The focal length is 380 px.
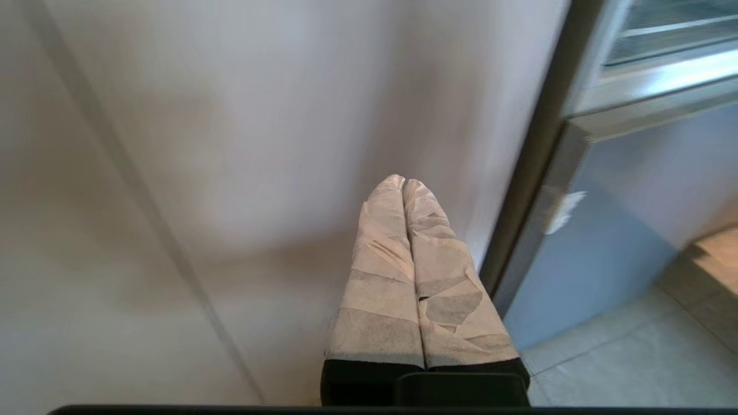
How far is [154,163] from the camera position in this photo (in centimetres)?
37.8

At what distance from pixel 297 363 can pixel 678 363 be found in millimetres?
1094

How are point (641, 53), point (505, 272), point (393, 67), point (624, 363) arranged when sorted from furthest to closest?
point (624, 363) → point (505, 272) → point (641, 53) → point (393, 67)

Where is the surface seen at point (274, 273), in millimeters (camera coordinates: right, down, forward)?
(-139, 93, 565)

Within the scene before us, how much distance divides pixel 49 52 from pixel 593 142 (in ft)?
1.977

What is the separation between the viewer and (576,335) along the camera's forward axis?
3.744 ft

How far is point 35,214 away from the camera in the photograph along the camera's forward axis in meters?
0.365

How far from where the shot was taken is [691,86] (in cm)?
63.1

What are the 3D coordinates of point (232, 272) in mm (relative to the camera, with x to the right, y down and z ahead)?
(-189, 85, 527)

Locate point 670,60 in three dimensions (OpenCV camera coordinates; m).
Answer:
(0.479, -0.237, 0.590)

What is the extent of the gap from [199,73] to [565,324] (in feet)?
3.764

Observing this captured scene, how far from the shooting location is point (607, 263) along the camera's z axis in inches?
34.37

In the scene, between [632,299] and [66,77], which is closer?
[66,77]

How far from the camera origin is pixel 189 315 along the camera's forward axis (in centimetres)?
55.2

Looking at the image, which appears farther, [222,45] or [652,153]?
[652,153]

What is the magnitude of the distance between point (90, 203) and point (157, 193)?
0.060 meters

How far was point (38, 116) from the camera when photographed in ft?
1.025

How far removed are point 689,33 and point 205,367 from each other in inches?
39.12

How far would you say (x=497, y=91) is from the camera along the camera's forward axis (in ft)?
1.633

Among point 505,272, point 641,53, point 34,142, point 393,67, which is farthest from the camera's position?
point 505,272

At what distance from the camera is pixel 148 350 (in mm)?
568

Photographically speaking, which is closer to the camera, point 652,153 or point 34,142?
point 34,142

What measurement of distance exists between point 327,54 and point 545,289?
705 millimetres
